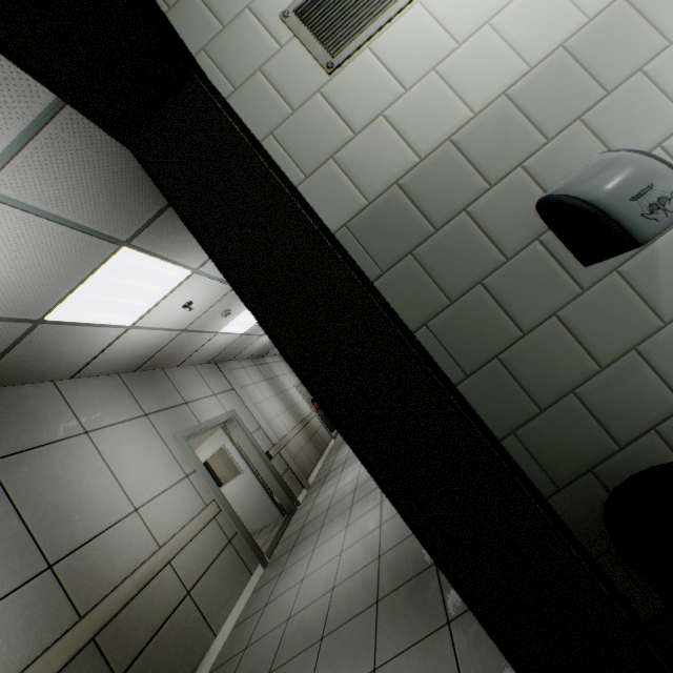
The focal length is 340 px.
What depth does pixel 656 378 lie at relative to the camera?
1.16m

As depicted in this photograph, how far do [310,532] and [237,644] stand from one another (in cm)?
150

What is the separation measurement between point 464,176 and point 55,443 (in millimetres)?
4191

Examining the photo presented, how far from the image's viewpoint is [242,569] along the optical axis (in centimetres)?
422

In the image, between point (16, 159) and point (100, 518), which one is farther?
point (100, 518)

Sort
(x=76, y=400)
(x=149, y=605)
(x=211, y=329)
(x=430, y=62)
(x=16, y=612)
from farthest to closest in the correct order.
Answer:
(x=211, y=329) > (x=76, y=400) > (x=149, y=605) > (x=16, y=612) > (x=430, y=62)

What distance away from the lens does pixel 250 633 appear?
3.19m

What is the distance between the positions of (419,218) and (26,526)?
12.2 feet

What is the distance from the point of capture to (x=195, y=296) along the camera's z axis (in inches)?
164

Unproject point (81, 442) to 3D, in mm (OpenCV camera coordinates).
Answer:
(-2694, 1116, 3555)

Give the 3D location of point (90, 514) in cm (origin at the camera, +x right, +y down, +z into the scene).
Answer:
(-231, 167, 316)

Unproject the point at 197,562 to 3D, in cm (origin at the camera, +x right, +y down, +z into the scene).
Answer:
(-156, 252, 376)

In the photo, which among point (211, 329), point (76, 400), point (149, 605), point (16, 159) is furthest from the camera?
point (211, 329)

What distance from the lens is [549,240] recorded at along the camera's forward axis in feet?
3.99

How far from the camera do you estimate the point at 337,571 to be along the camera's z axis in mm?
3115

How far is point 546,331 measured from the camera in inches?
47.7

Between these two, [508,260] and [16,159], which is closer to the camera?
[508,260]

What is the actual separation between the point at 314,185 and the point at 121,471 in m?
3.90

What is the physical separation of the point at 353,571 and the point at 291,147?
127 inches

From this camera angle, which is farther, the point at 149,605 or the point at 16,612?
the point at 149,605

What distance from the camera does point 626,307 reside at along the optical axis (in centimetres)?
117

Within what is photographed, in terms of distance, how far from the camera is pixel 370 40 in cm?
133

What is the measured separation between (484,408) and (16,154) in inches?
100
